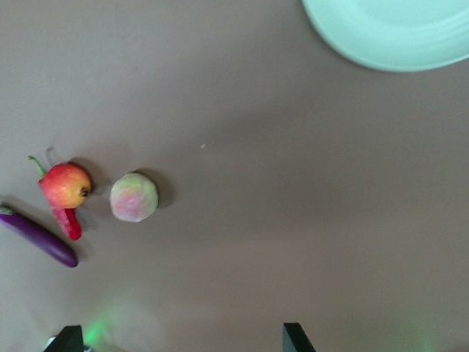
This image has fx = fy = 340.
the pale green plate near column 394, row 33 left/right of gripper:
Right
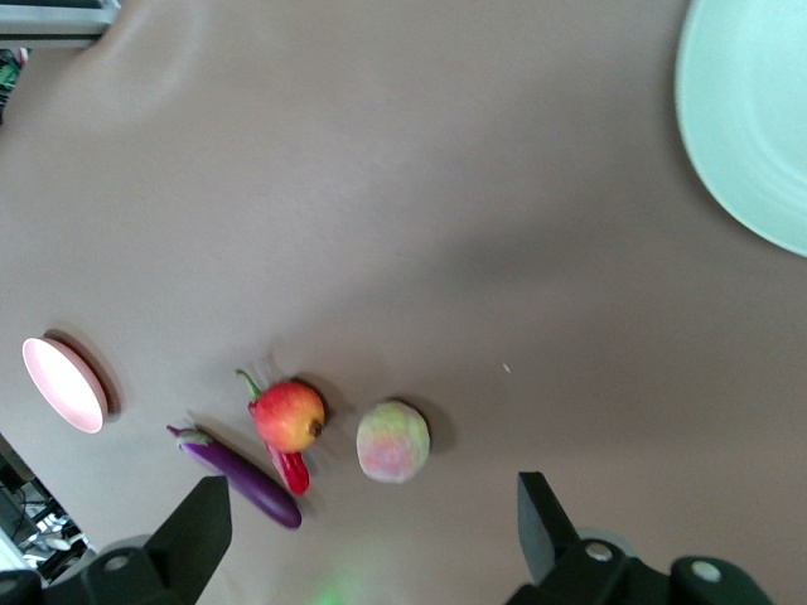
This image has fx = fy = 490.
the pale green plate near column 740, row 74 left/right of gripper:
Right
